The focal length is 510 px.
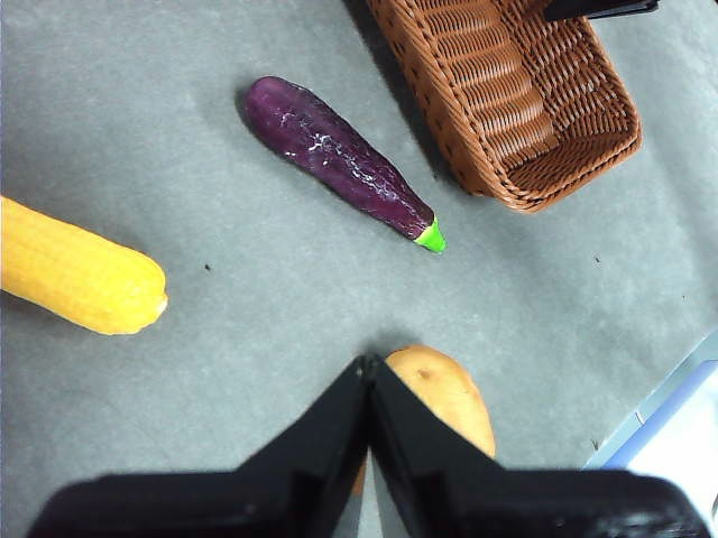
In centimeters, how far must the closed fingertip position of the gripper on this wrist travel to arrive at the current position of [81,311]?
16.4

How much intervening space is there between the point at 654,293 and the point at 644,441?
14.1 centimetres

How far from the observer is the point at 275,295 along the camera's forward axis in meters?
0.31

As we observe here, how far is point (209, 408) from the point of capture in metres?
0.28

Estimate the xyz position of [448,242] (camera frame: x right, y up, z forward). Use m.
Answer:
(0.062, 0.021, 0.388)

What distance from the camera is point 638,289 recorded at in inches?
19.06

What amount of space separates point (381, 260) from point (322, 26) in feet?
0.60

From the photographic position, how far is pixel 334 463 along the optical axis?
0.08 meters

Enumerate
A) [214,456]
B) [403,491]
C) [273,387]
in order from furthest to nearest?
[273,387] > [214,456] > [403,491]

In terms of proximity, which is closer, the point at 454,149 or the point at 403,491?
the point at 403,491

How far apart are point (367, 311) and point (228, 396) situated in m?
0.10

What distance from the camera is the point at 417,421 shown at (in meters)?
0.09

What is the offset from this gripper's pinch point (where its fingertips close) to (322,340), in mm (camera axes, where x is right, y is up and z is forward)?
(-28, -18, 188)

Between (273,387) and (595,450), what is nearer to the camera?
(273,387)

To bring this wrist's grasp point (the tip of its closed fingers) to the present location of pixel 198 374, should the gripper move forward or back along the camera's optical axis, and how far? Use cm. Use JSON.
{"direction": "forward", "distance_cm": 15.0}

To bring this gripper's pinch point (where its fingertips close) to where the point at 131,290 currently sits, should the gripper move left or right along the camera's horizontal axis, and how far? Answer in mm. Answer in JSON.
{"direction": "left", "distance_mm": 110}

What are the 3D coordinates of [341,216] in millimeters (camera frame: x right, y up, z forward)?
(-18, 36, 350)

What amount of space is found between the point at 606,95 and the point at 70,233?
42.3 centimetres

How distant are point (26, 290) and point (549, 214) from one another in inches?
15.23

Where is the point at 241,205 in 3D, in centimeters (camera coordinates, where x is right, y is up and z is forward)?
(-7.9, 4.0, 31.9)

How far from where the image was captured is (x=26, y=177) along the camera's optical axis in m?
0.27

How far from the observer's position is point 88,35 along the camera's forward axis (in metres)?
0.30

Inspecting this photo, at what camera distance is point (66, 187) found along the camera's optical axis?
27.5 cm

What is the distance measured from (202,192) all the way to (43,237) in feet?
0.32

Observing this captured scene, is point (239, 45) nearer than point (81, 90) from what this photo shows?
No

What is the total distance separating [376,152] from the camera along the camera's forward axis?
0.34 m

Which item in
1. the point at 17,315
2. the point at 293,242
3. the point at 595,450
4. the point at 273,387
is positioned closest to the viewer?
the point at 17,315
